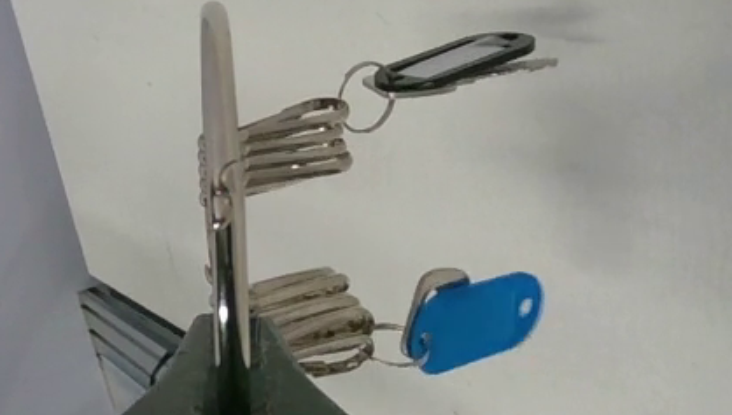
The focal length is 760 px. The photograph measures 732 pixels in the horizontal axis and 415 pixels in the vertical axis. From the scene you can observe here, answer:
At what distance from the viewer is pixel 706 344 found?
23.1 cm

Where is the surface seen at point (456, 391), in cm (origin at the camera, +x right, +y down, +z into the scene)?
(3.6, 7.7, 32.4)

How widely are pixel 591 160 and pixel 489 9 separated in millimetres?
57

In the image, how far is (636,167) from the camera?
0.754ft

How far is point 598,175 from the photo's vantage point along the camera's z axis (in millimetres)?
240

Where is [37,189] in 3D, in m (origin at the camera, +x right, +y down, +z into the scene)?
(-0.321, -0.018, 0.701)

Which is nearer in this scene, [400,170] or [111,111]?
[400,170]

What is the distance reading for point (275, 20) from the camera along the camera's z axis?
1.098ft

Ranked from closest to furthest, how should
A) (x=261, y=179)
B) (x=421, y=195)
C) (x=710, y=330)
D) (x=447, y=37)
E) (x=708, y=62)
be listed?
(x=261, y=179)
(x=708, y=62)
(x=710, y=330)
(x=447, y=37)
(x=421, y=195)

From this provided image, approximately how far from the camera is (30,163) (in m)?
0.692

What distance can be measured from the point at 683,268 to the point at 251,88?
213 mm

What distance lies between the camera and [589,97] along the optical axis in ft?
0.766

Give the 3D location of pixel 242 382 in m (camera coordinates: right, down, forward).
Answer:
(-0.017, 0.024, 0.103)

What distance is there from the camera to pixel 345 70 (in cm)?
31.1

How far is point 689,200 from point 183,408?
6.79 inches

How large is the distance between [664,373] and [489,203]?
0.253 ft

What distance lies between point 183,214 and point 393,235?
0.201 meters

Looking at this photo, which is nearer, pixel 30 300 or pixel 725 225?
pixel 725 225

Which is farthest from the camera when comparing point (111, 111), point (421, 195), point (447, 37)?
point (111, 111)

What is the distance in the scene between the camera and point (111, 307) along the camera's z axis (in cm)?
67.3

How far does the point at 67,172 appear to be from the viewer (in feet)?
2.105

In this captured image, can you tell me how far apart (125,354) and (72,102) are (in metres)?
0.253

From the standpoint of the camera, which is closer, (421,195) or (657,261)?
(657,261)
